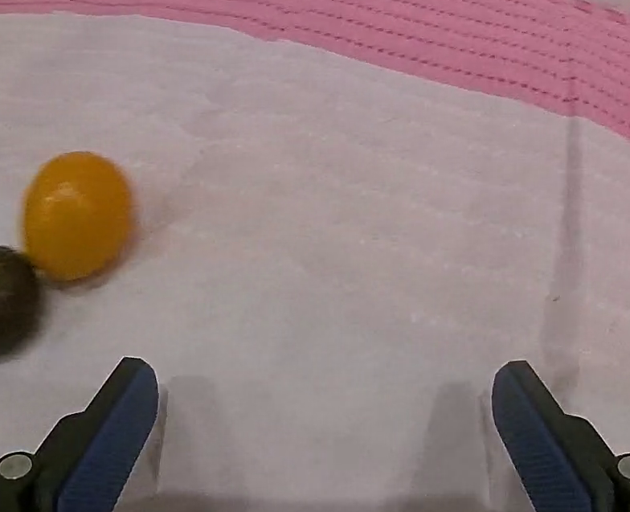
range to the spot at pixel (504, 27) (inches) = 10
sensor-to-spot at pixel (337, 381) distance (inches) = 5
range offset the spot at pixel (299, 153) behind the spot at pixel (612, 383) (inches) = 2
